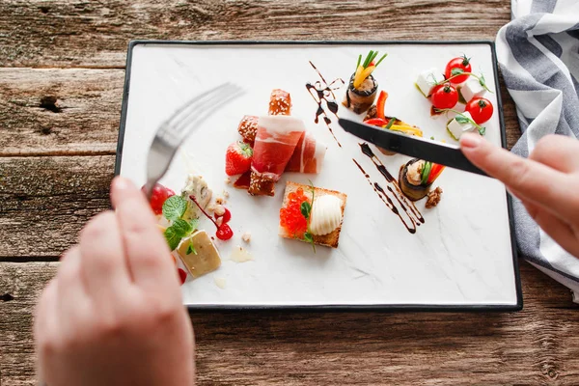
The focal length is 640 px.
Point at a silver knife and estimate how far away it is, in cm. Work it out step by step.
Pixel: (411, 145)
Edges: (338, 122), (484, 174)
Size in the image = sqrt((484 - 338)^2 + (174 - 122)^2) = 155 px
True size: about 10.8 cm
Depth = focal length * true size / size in the image = 640 * 10.8 / 155 = 44.6 cm
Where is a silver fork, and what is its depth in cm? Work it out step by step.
Pixel: (183, 128)
Edges: (145, 190), (228, 82)
Size in the image = sqrt((228 - 145)^2 + (190 - 82)^2) = 136 px
True size: about 11.9 cm
Depth = focal length * true size / size in the image = 640 * 11.9 / 136 = 56.0 cm
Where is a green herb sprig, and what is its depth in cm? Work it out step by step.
Pixel: (307, 216)
Edges: (310, 181), (314, 252)
Size in the image = sqrt((314 - 310)^2 + (252 - 181)^2) = 71 px
True size: about 5.8 cm
Depth = focal length * true size / size in the image = 640 * 5.8 / 71 = 52.3 cm
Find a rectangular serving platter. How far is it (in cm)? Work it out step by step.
Pixel: (370, 229)
Edges: (126, 78), (517, 278)
Size in the image = sqrt((517 - 126)^2 + (278 - 78)^2) = 439 px
True size: about 37.5 cm
Depth = focal length * true size / size in the image = 640 * 37.5 / 439 = 54.7 cm
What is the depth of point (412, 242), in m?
0.539
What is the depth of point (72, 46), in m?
0.589
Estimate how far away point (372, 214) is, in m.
0.546
